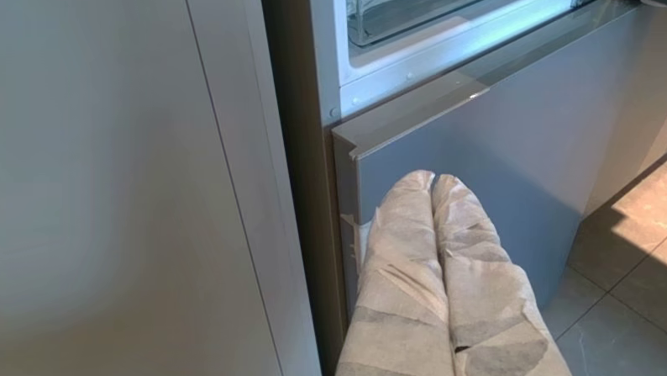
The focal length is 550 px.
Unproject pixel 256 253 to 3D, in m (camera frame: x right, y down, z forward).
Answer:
(-0.095, 0.082, 0.693)

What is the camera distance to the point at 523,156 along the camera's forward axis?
823 millimetres

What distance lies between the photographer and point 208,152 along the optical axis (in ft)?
1.855

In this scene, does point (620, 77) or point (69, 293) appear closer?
point (69, 293)

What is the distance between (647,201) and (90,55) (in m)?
1.692

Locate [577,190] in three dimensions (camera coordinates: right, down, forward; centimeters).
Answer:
(49.0, 0.4, 106.7)

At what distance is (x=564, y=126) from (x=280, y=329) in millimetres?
549

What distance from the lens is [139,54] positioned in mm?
470

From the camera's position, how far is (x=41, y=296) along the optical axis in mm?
527

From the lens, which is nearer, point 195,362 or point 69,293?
point 69,293

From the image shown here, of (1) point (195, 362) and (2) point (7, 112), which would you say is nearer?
(2) point (7, 112)

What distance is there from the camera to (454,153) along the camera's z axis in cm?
69.5

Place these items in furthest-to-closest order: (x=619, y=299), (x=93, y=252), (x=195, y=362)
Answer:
(x=619, y=299), (x=195, y=362), (x=93, y=252)

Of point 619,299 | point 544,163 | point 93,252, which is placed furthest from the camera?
point 619,299

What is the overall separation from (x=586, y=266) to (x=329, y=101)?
3.817 feet

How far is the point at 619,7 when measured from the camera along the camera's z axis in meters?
0.823

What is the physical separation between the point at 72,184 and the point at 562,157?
2.486ft

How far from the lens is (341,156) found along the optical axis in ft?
2.035

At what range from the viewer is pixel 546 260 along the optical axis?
1.161m

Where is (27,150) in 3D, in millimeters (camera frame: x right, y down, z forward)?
(-237, -28, 452)

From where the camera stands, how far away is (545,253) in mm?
1140

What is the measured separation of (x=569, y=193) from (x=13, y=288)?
92.1 cm

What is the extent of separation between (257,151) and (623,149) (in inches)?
44.68
